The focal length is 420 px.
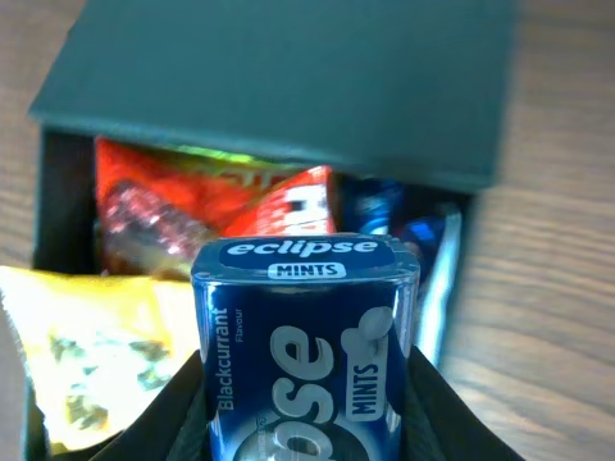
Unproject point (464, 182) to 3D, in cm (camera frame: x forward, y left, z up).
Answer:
(14.9, -5.6, 1.7)

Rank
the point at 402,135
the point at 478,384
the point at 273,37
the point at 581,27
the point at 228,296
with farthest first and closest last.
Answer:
the point at 478,384 > the point at 581,27 > the point at 273,37 > the point at 402,135 > the point at 228,296

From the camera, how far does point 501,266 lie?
225mm

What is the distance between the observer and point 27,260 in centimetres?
29.7

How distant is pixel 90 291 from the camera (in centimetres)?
19.3

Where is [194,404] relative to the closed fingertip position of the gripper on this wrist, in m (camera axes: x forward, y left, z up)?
(-0.026, 0.016, 0.006)

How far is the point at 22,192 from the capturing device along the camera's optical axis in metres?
0.291

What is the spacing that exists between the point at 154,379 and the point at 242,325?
0.530 ft

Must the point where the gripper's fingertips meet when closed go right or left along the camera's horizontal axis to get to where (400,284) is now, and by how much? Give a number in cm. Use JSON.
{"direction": "right", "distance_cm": 1.7}

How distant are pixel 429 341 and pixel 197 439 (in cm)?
14.2

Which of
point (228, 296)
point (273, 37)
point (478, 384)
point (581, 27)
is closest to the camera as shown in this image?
point (228, 296)

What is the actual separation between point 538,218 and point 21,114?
33.7 cm

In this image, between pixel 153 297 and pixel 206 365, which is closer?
pixel 206 365

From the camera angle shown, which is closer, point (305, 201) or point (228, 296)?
point (228, 296)

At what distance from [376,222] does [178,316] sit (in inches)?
4.09

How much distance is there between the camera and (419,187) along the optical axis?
0.175 m

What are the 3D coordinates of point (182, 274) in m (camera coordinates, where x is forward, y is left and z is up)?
(0.203, 0.061, -0.022)

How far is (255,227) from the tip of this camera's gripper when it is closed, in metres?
0.105

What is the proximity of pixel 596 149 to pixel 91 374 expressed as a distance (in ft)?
0.896

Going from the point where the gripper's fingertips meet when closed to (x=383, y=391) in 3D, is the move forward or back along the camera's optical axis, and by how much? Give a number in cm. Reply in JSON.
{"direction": "back", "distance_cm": 2.8}

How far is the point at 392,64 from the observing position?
16.6cm

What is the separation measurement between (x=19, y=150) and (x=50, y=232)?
0.133 metres

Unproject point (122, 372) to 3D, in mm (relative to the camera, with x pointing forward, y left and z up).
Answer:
(199, 90, -69)

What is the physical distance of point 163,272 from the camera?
8.06 inches

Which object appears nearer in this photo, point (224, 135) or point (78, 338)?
point (224, 135)

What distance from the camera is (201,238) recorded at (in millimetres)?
202

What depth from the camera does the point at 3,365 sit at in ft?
1.030
